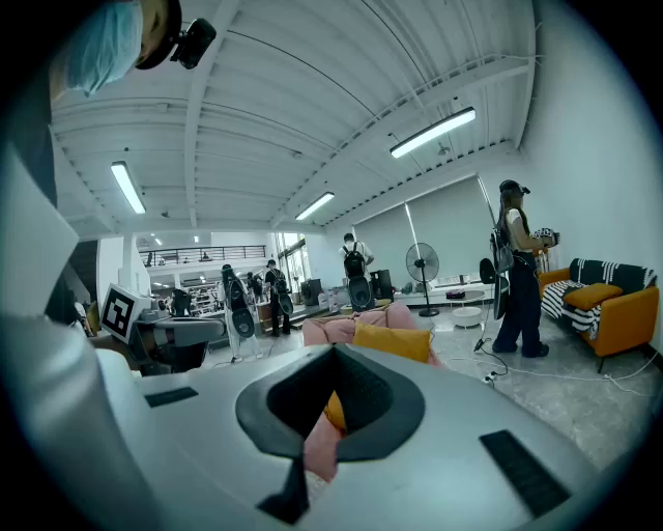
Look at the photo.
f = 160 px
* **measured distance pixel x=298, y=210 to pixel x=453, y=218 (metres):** 3.55
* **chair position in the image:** x=329, y=333
